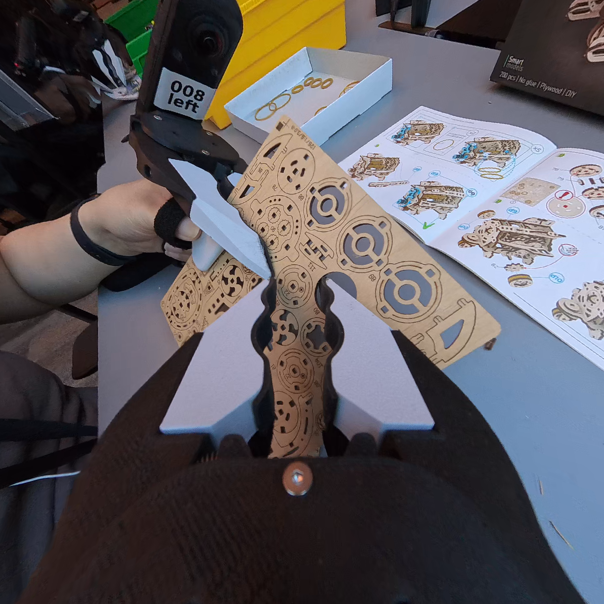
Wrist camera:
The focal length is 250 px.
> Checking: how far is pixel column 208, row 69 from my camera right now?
about 7.0 in
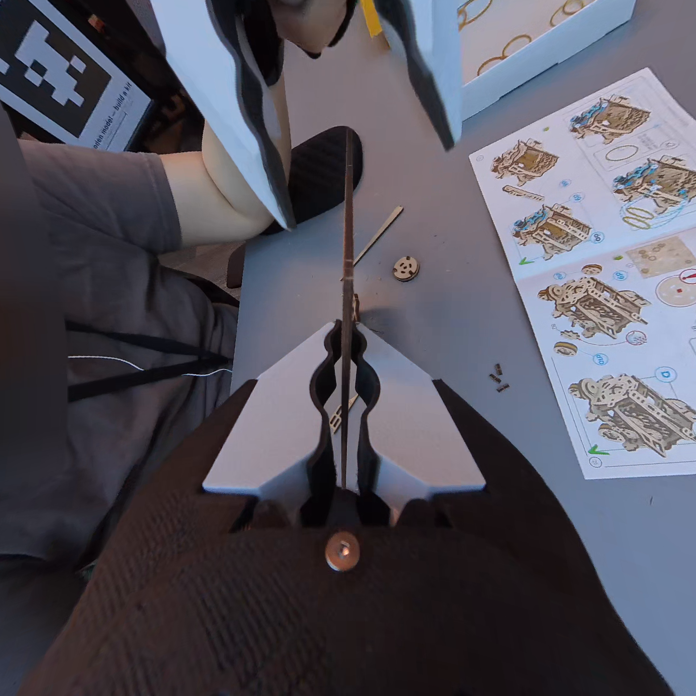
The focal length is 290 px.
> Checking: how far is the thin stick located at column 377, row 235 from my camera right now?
about 12.8 in
